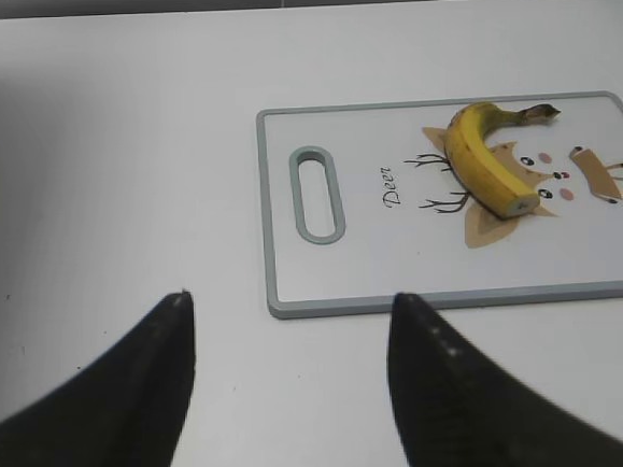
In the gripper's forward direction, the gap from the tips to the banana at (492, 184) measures 306 mm.
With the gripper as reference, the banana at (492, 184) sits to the right.
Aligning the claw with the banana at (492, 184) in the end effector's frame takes 167 mm right and 72 mm down.
